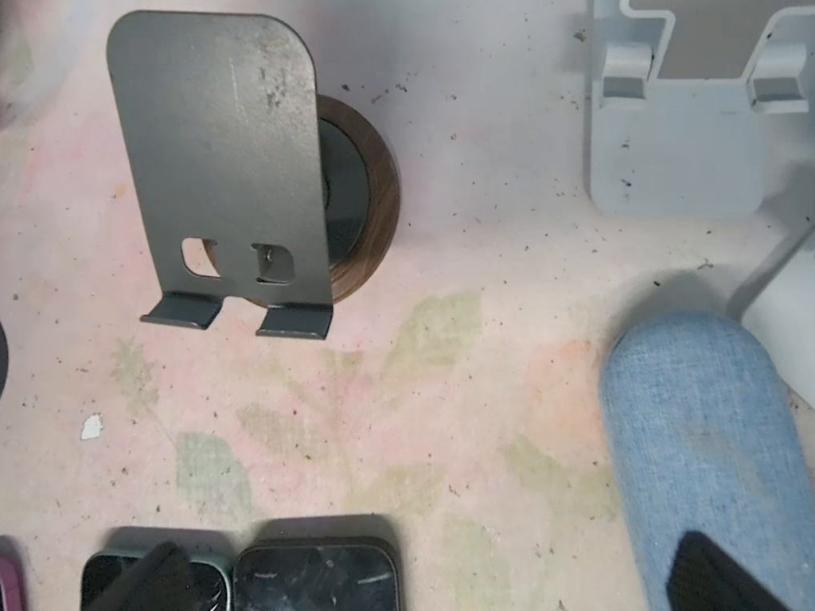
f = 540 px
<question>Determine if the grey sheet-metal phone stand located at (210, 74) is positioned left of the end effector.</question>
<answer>Yes.</answer>
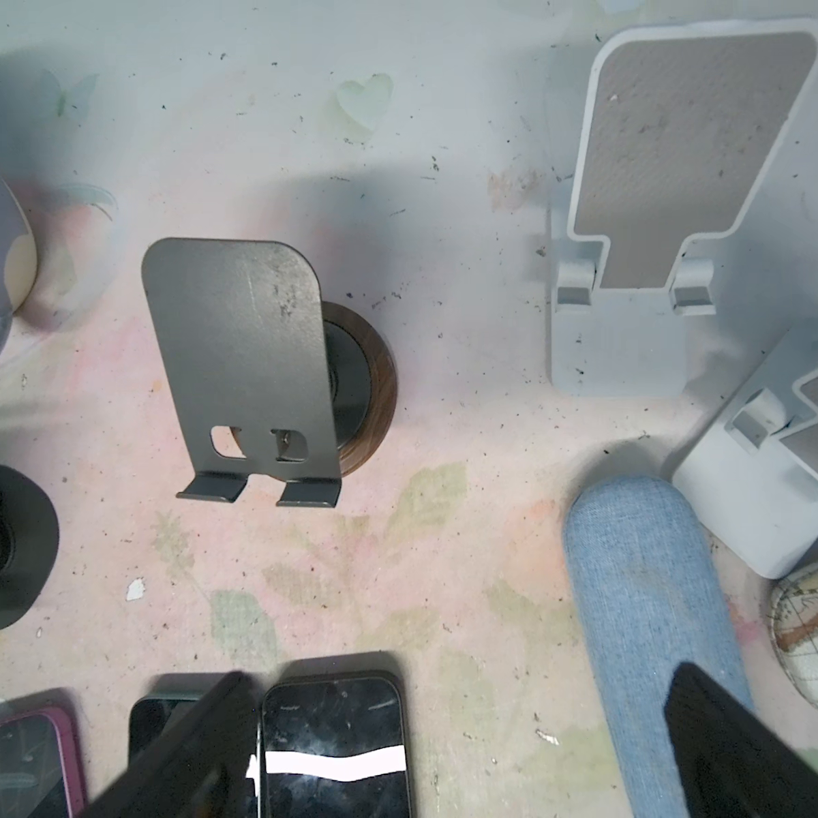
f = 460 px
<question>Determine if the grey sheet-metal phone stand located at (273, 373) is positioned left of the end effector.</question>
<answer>Yes.</answer>
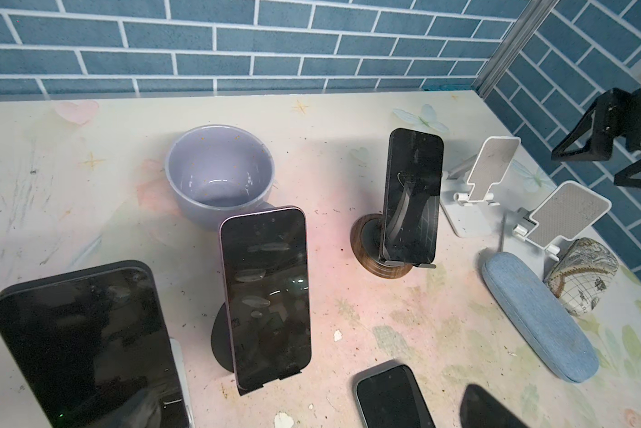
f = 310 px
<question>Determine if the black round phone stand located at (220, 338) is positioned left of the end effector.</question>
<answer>Yes.</answer>
